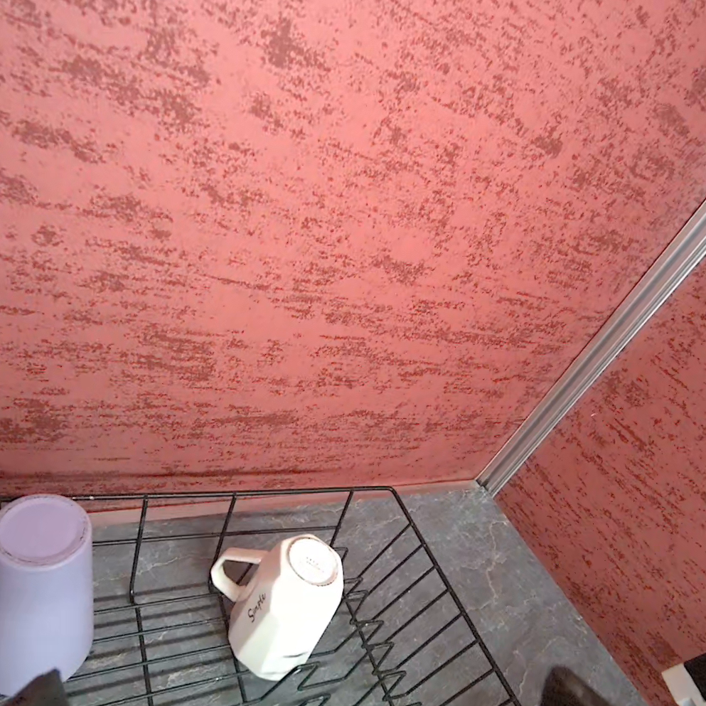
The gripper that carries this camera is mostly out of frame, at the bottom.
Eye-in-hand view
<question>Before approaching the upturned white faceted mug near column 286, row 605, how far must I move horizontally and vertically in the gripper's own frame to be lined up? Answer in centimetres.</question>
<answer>To center the upturned white faceted mug near column 286, row 605 on the tool axis, the gripper moves 0.9 centimetres to the left and 21.0 centimetres down.</answer>
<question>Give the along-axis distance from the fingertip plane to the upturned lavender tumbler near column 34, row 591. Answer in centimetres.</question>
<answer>Depth-wise, along the approach, the upturned lavender tumbler near column 34, row 591 lies in front of the fingers by 16.5 centimetres.</answer>
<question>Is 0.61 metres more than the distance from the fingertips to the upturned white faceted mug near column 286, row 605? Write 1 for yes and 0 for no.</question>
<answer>1</answer>
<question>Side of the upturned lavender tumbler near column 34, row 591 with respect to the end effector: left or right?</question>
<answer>To reach the upturned lavender tumbler near column 34, row 591, the hand has to go left.</answer>
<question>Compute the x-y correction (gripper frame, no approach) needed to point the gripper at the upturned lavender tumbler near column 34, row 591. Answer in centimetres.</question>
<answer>The sideways and vertical offset from the gripper's axis to the upturned lavender tumbler near column 34, row 591 is 16.4 centimetres to the left and 13.4 centimetres down.</answer>
